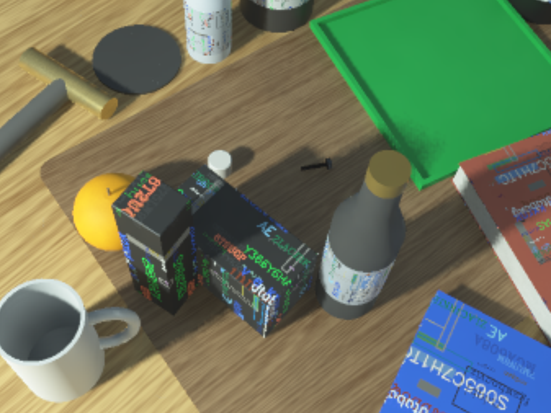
camera depth of the bottle at 206,5 - 30 in.
pixel 394,175 depth estimate - 20 in.
pixel 321,279 camera distance - 27 in.
the bottle at 206,5–pixel 470,203 distance - 13 in.
pixel 203,57 depth - 33 in.
viewer distance to pixel 550,159 - 30 in.
distance pixel 550,159 to pixel 321,279 - 11 in.
distance pixel 151,49 to pixel 185,108 - 3 in.
